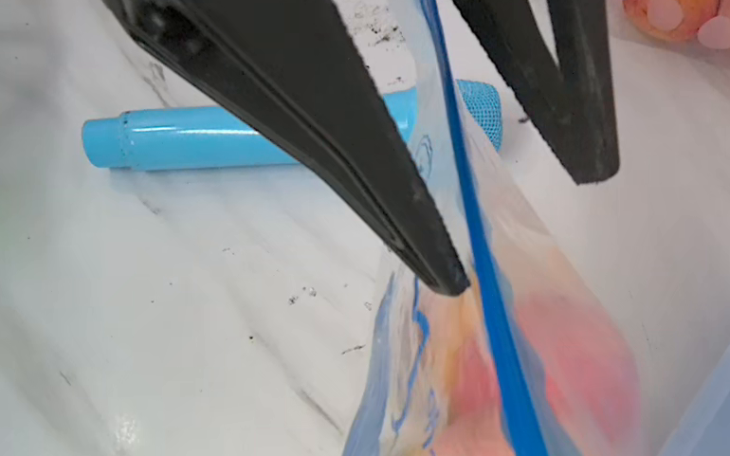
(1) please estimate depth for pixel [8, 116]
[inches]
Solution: about 18.1 inches
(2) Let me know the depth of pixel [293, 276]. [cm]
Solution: about 38.9 centimeters
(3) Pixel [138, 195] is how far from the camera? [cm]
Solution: about 42.4 centimeters
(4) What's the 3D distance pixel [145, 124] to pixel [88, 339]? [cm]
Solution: about 11.5 centimeters
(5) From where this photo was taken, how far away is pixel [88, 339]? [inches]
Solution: about 15.1 inches
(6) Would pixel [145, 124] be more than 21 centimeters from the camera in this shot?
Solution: yes
